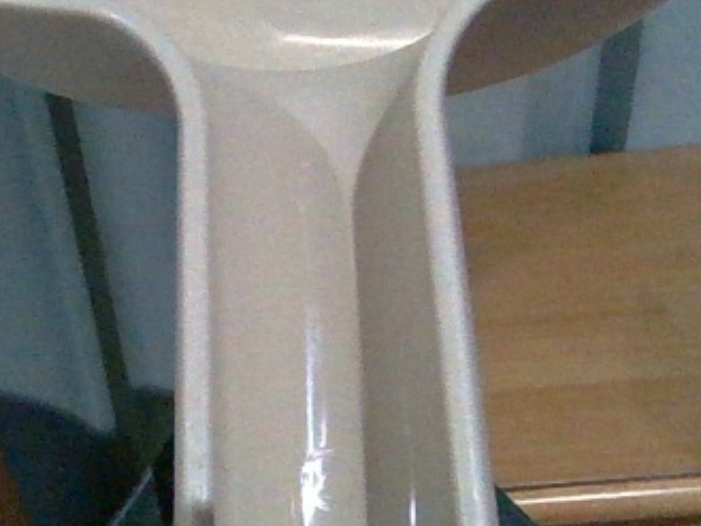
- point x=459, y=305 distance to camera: 8 centimeters.
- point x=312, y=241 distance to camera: 10 centimeters.
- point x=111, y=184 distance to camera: 71 centimeters.
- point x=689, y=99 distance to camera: 79 centimeters.
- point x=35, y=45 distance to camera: 10 centimeters.
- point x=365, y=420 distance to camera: 9 centimeters.
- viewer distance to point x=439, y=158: 8 centimeters.
